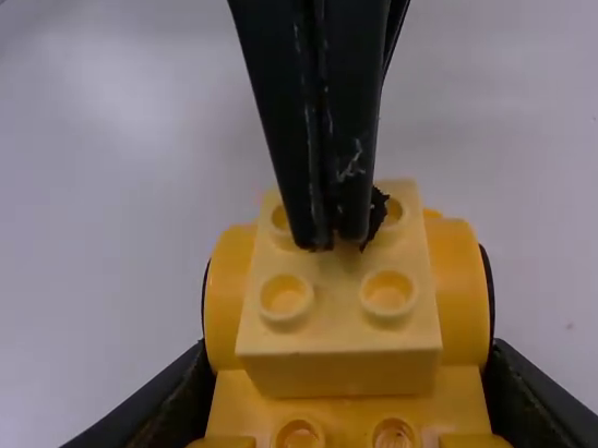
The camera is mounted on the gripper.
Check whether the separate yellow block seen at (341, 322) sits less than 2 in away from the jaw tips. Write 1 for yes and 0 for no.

1

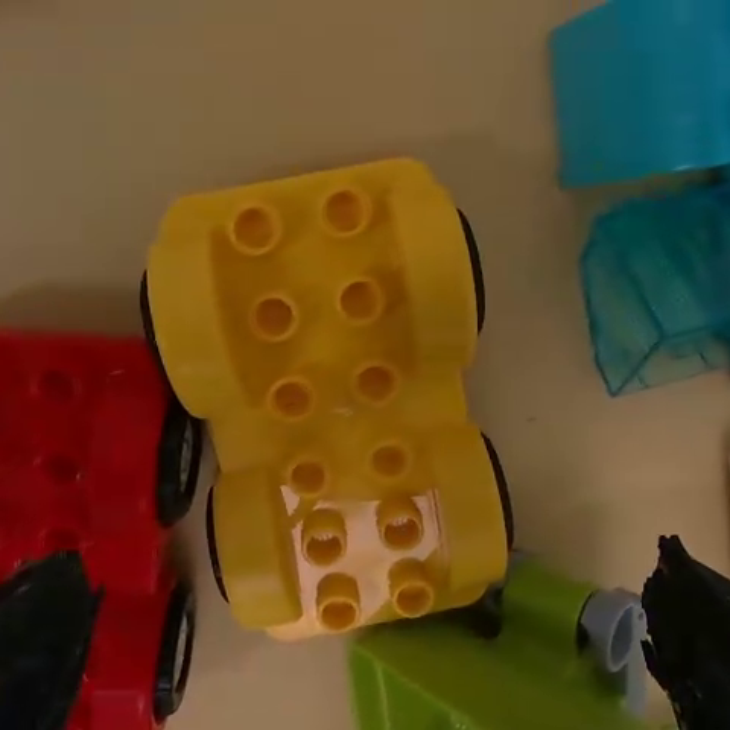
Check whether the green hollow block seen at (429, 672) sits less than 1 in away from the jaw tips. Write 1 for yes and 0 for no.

0

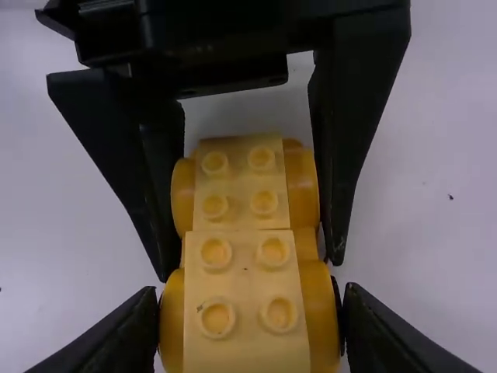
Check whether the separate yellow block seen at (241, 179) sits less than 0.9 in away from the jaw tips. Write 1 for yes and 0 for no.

0

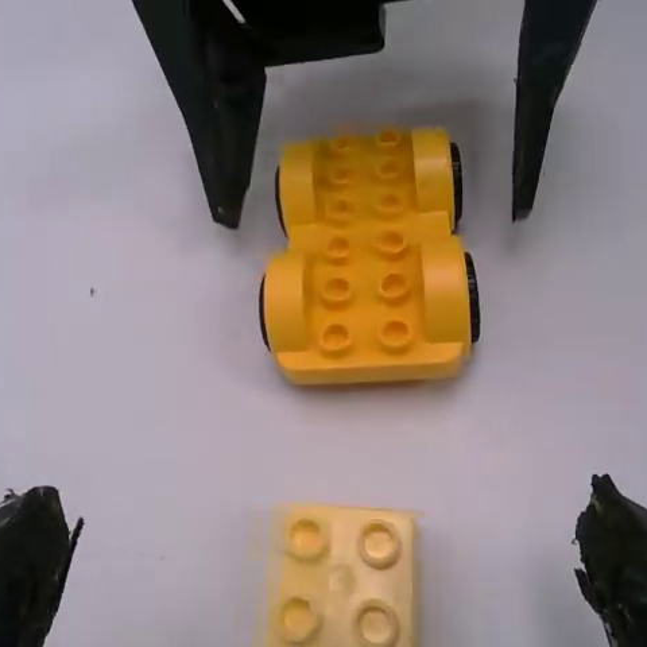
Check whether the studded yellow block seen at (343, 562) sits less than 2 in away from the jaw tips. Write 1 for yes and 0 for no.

1

